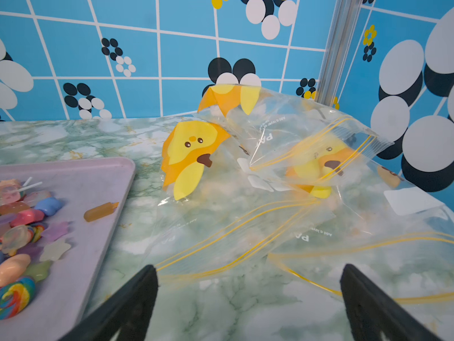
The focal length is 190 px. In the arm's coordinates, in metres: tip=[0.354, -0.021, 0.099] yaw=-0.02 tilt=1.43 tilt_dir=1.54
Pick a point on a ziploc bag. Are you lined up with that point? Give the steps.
Ziploc bag: at (224, 218)
Spot straight below the gripper: (238, 338)
Gap right in the picture ≈ -0.019 m
Gap up in the picture ≈ 0.105 m
Picture right, in the arm's axes = (cos(yaw), sin(yaw)) = (cos(-0.02), sin(-0.02)) = (1.000, -0.020)
Picture up, in the arm's axes = (-sin(yaw), cos(yaw)) = (0.020, 1.000)
Move = gap right * picture right + gap up * picture up = -0.019 * (1.000, -0.020) + 0.105 * (0.020, 1.000) = (-0.017, 0.105) m
New position = tip + move = (0.354, -0.021) + (-0.017, 0.105) = (0.337, 0.084) m
Distance to move = sqrt((-0.017)^2 + 0.105^2) = 0.106 m
Lined up (within 0.02 m)? 0.106 >= 0.02, so no
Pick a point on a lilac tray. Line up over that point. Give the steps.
Lilac tray: at (88, 182)
Spot straight below the gripper: (238, 338)
Gap right in the picture ≈ -0.204 m
Gap up in the picture ≈ 0.146 m
Picture right, in the arm's axes = (cos(yaw), sin(yaw)) = (cos(-0.02), sin(-0.02)) = (1.000, -0.020)
Picture up, in the arm's axes = (-sin(yaw), cos(yaw)) = (0.020, 1.000)
Move = gap right * picture right + gap up * picture up = -0.204 * (1.000, -0.020) + 0.146 * (0.020, 1.000) = (-0.201, 0.150) m
New position = tip + move = (0.354, -0.021) + (-0.201, 0.150) = (0.153, 0.129) m
Distance to move = sqrt((-0.201)^2 + 0.150^2) = 0.251 m
Lined up to begin with (within 0.02 m)? 0.251 >= 0.02, so no
